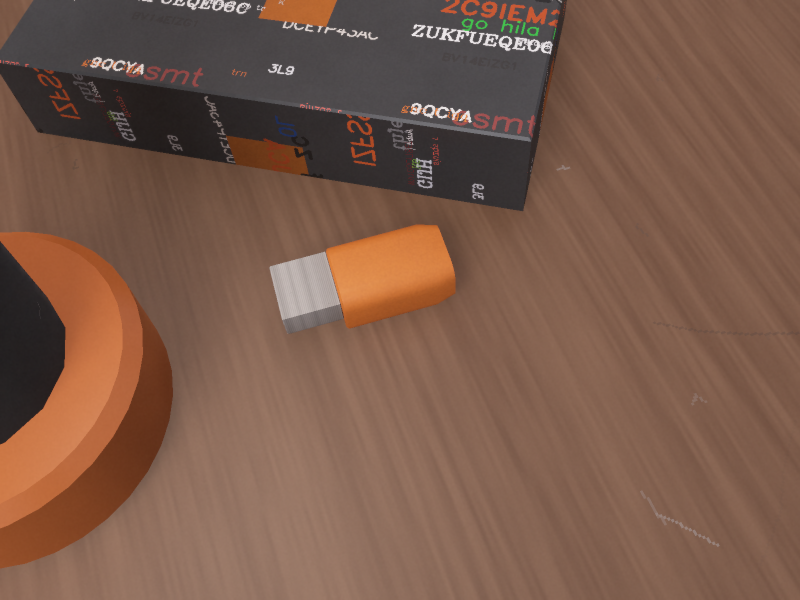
<question>quick q: the spot at (x=467, y=46) under 0.12 metres from the cam? Format: JSON</question>
<answer>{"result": false}</answer>
<question>So how far is the spot at (x=486, y=320) from the plug at (x=365, y=279) (meters)? Format: JSON</question>
<answer>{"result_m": 0.040}</answer>
<question>From where this photo was taken, how far away is the spot at (x=485, y=144) (meters)? Format: JSON</question>
<answer>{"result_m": 0.248}</answer>
<question>The spot at (x=485, y=144) from the spot at (x=372, y=363), distance (meters)? Format: JSON</question>
<answer>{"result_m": 0.073}</answer>
<question>The spot at (x=71, y=1) to the spot at (x=467, y=46), how far (meters)? Format: JSON</question>
<answer>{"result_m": 0.137}</answer>
<question>How much distance separates the camera from the plug at (x=365, y=279) (meters)? Format: JSON</question>
<answer>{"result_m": 0.241}</answer>
<question>Is the spot at (x=139, y=442) in front of the spot at (x=491, y=15), as seen from the camera? Format: JSON</question>
<answer>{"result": true}</answer>
<question>Please report the distance between the lens and the spot at (x=71, y=1). Use meters. Format: JSON</question>
<answer>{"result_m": 0.283}</answer>
